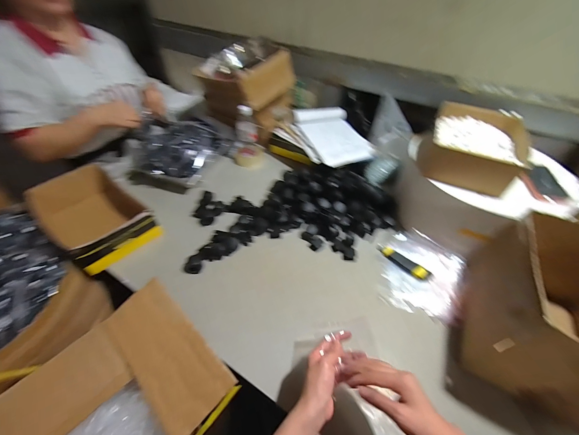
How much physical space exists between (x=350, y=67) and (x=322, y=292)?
2.827 ft

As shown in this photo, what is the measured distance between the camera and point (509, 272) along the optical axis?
0.62 meters

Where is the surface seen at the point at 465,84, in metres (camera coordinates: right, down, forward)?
(0.567, -0.430, 0.814)

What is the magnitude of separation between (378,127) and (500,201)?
472 mm

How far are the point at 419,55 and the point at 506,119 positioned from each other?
1.311 feet

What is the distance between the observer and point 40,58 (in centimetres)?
71.7

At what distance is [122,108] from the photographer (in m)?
0.81

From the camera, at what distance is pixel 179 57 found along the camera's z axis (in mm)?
1462

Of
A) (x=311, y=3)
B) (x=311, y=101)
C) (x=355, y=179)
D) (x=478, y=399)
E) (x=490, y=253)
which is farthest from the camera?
(x=311, y=101)

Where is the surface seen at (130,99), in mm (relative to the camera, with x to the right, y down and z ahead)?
(-570, -422, 903)

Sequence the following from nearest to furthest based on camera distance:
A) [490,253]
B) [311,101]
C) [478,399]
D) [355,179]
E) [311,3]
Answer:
[478,399]
[490,253]
[355,179]
[311,3]
[311,101]

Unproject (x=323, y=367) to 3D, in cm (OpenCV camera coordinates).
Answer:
(5.8, 25.5, 43.0)

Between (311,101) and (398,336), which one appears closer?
(398,336)

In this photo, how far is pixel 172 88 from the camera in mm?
1574

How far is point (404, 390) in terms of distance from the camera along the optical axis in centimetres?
37.0

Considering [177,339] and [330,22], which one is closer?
[177,339]

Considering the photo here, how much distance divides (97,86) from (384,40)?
1033 millimetres

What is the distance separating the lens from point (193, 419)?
1.713ft

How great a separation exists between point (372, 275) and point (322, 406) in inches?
15.07

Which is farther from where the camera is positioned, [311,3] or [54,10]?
[311,3]

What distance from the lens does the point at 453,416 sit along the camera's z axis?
50.9 centimetres

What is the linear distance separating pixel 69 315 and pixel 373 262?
2.696 ft

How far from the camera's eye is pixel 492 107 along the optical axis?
779 millimetres
